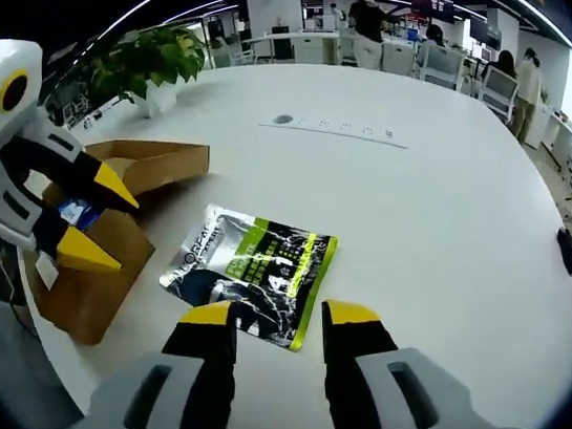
* **the open shoe box @ (109, 241) or the surface at (246, 24) in front:** The open shoe box @ (109, 241)
* **farthest of the white table @ (445, 220) and the surface at (232, 125):** The surface at (232, 125)
* **the pouch @ (253, 272) camera range:** 8.4 in
* **the surface at (141, 349) z-depth:** 6.2 in
* **the surface at (451, 164) camera distance:** 11.9 in
* **measured depth of the surface at (401, 255):** 8.3 in
